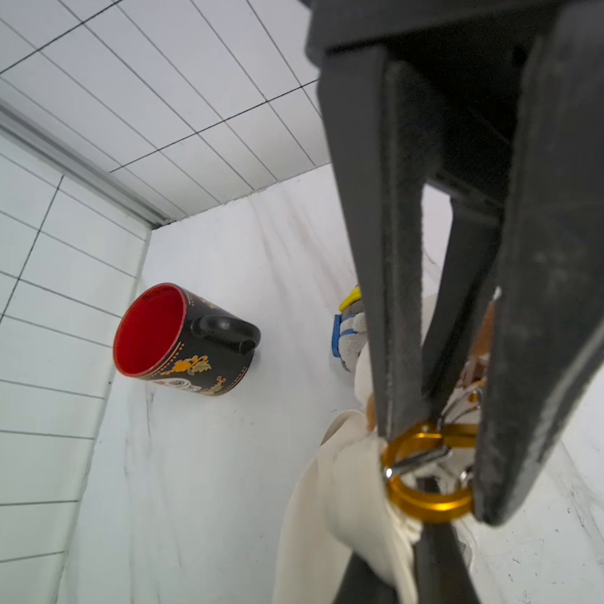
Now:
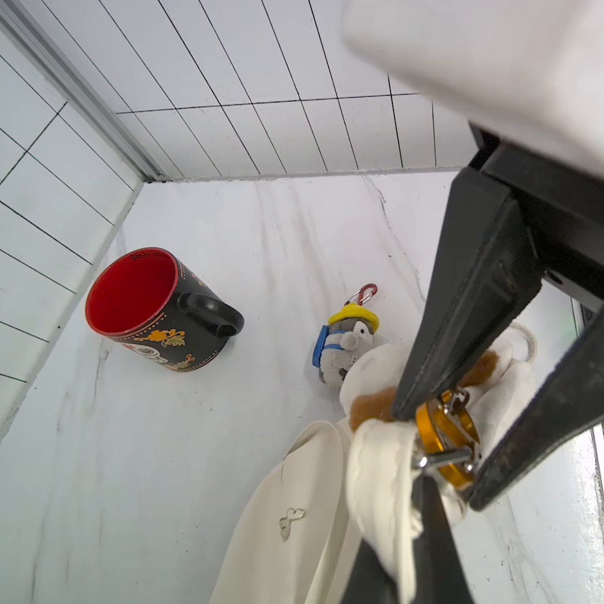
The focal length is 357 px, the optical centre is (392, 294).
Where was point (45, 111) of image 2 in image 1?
[46, 189]
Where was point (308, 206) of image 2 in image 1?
[301, 204]
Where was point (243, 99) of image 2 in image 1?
[214, 119]
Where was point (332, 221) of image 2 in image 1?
[327, 212]
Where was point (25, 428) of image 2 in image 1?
[99, 479]
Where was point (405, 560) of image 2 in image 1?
moved
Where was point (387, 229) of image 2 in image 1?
hidden
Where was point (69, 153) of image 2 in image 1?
[77, 222]
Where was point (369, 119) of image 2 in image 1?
hidden
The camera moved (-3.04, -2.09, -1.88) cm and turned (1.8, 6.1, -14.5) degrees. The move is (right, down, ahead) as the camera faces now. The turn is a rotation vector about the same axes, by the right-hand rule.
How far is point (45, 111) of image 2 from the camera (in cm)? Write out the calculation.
In image 1: (46, 189)
Lens distortion: small, but non-square pixels can throw off triangulation
Depth ≈ 50.5 cm
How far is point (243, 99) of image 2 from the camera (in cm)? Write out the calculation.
In image 1: (214, 119)
Lens distortion: small, but non-square pixels can throw off triangulation
Depth ≈ 53.3 cm
